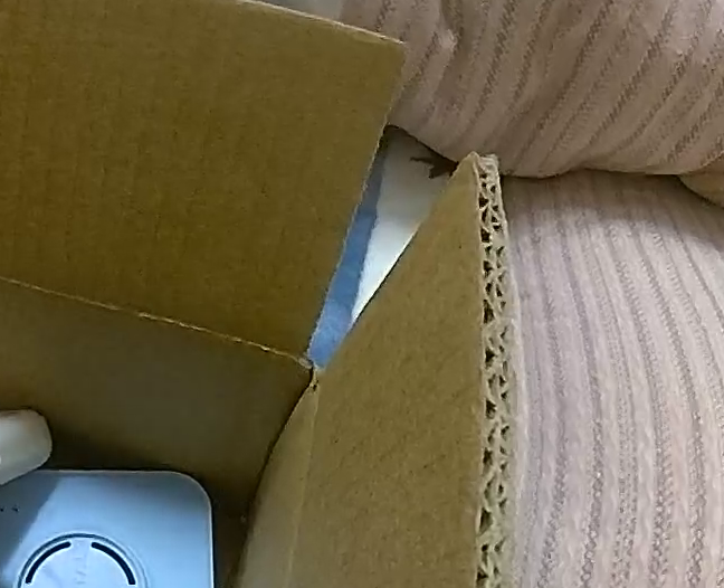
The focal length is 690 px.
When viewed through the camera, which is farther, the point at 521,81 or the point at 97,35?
the point at 521,81

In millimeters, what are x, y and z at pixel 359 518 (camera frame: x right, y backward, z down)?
(0, -91, 31)

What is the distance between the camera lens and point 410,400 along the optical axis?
3.48 inches

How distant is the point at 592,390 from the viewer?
0.769 feet

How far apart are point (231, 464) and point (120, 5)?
129mm

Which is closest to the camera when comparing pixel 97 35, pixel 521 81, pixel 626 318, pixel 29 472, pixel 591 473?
pixel 97 35

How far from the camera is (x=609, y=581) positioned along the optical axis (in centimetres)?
18.1

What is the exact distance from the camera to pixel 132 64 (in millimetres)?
120

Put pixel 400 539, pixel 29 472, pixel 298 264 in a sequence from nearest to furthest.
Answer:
pixel 400 539, pixel 298 264, pixel 29 472

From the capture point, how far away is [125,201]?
134 millimetres

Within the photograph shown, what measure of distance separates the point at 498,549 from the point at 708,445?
0.581 feet

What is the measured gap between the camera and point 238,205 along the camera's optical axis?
0.135m

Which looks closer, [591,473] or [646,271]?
[591,473]

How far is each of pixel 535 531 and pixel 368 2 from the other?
0.688 feet

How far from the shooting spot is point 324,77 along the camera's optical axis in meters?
0.123

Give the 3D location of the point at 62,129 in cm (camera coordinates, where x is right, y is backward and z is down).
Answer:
(-5.7, -12.6, -3.5)

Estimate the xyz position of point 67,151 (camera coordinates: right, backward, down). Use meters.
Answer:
(-0.057, -0.128, -0.031)

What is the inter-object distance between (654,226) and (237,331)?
229 mm

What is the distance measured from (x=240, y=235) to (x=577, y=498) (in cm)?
13.7

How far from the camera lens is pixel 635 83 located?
0.265 meters

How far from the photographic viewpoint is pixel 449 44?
28.1 cm

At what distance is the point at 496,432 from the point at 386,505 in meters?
0.023

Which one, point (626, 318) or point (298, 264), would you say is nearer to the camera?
point (298, 264)
